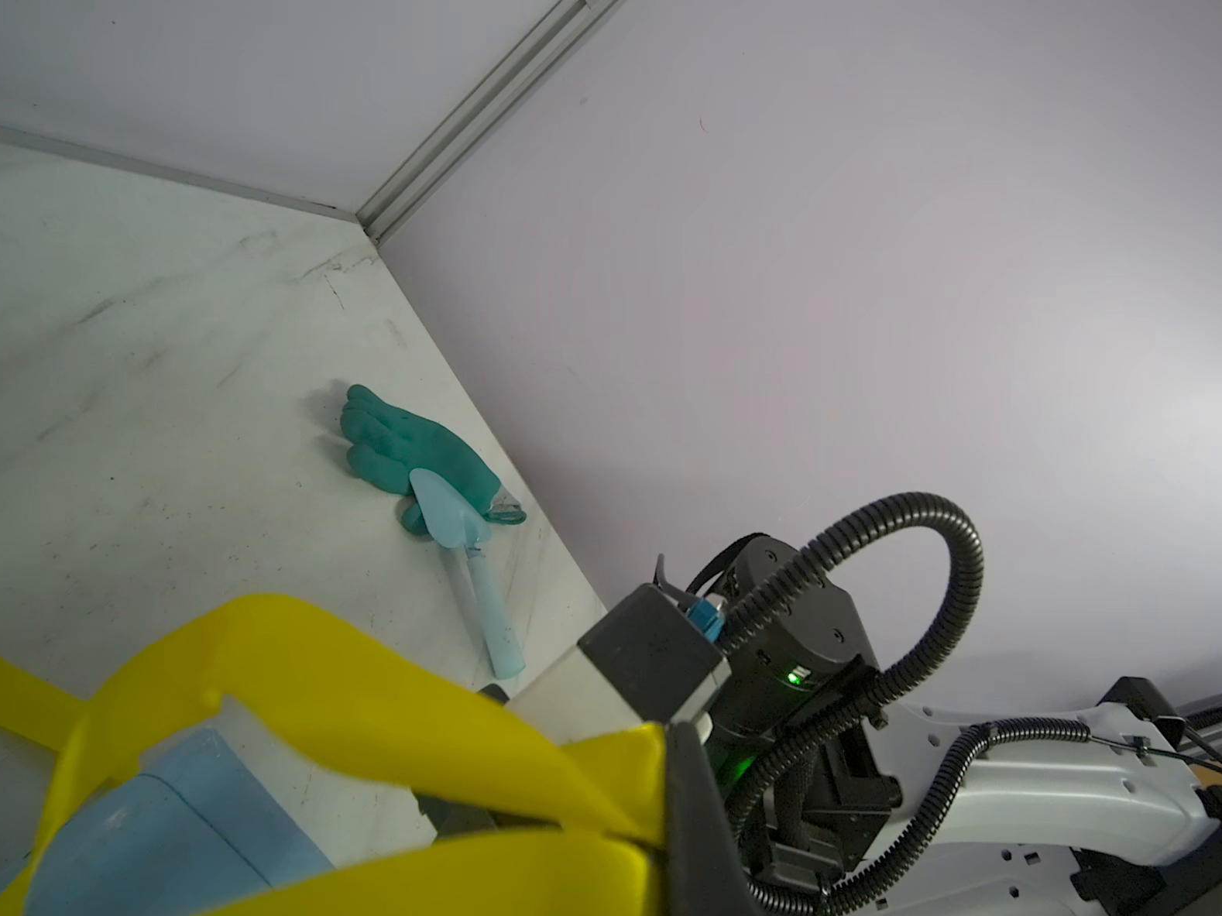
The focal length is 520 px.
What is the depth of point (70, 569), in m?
0.259
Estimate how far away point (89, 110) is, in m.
0.370
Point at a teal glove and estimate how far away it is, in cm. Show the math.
Position in the image: (403, 443)
Opposite edges: (340, 421), (525, 515)
Size in the image = sqrt((525 - 340)^2 + (515 - 421)^2) = 208 px
Real size: about 20.4 cm
Depth = focal length * real size / size in the image = 520 * 20.4 / 208 = 51.0 cm
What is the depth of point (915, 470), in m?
0.625
